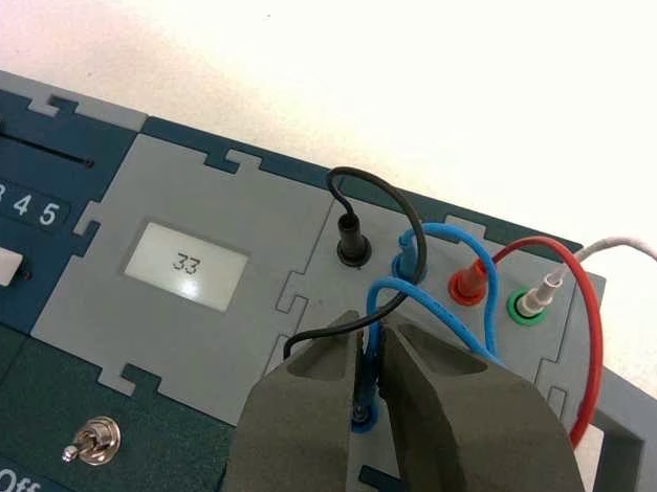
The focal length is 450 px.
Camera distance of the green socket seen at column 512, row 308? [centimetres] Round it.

About 17 cm from the camera.

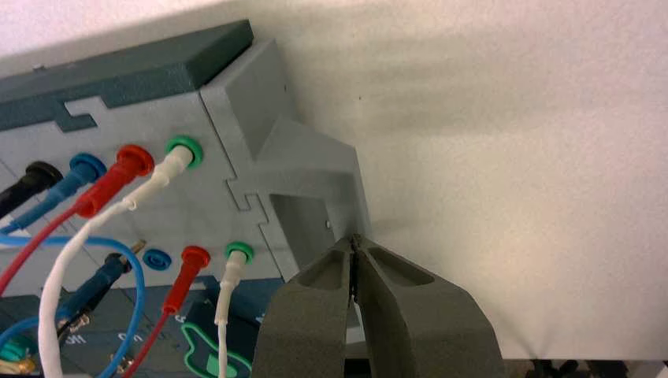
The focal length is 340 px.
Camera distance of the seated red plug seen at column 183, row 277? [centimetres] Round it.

About 15 cm from the camera.

